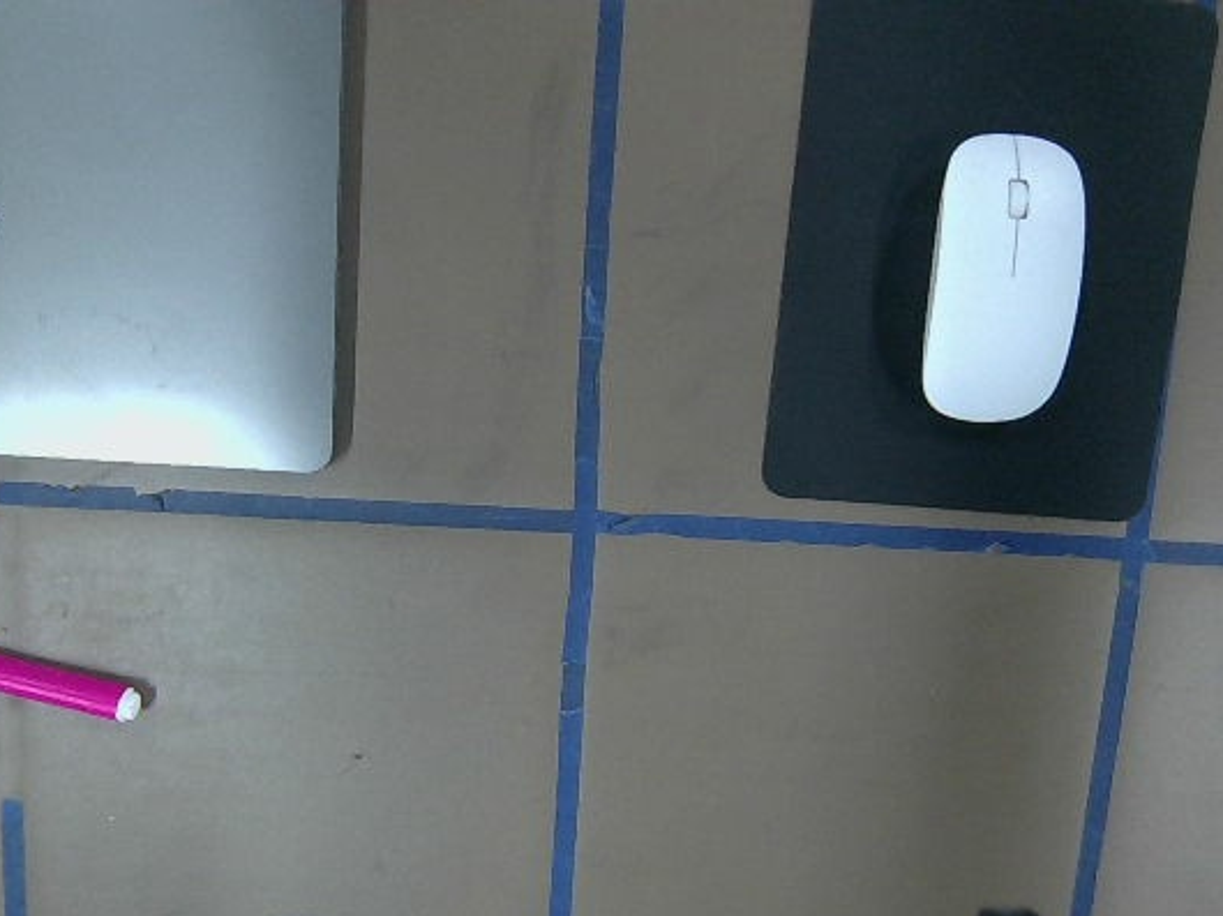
1. Any idea how wide the mouse is? (in m) Just the number.
0.059
2. In this picture, how far from the camera is the mouse? (in m) Just the number.
0.417
3. Tell me the actual length of the mouse. (in m) Just the number.
0.113
